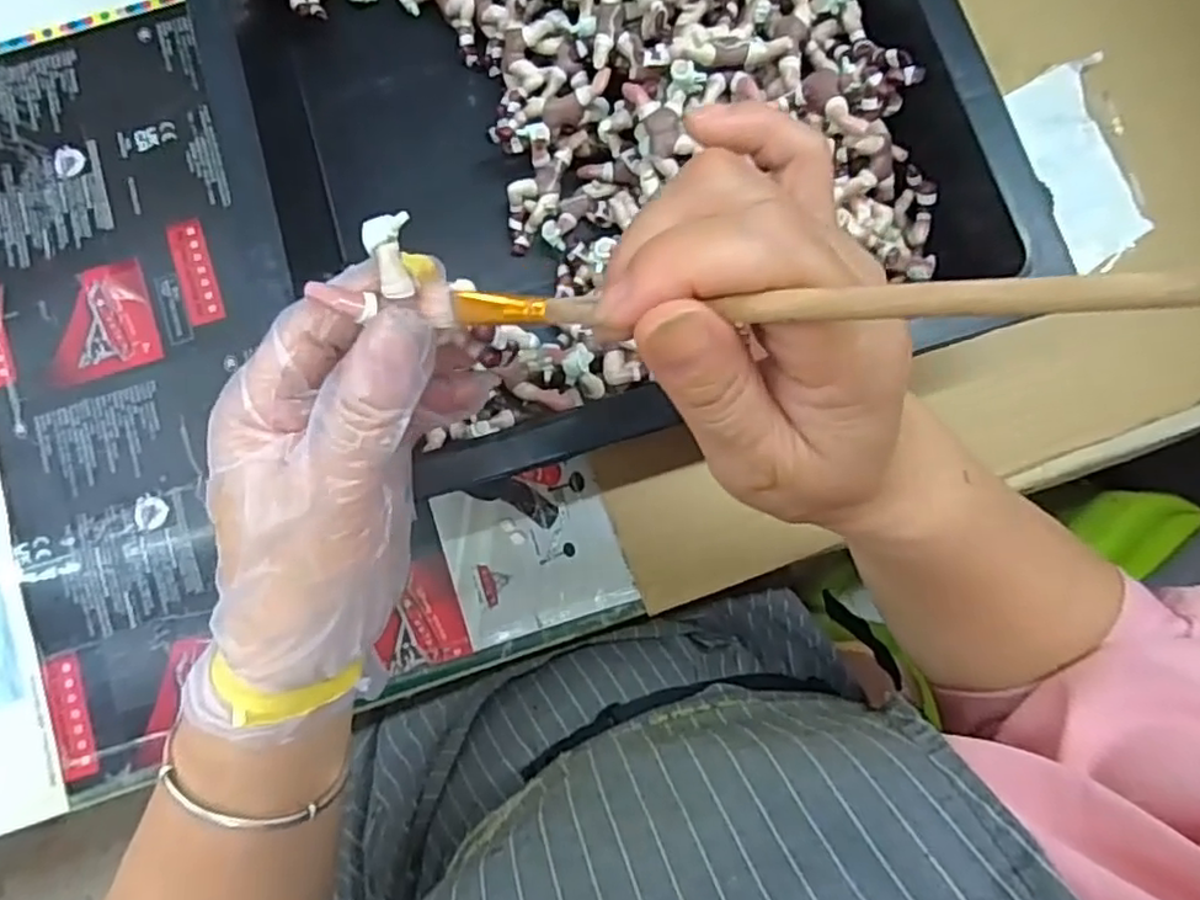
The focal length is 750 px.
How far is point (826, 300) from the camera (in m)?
0.160
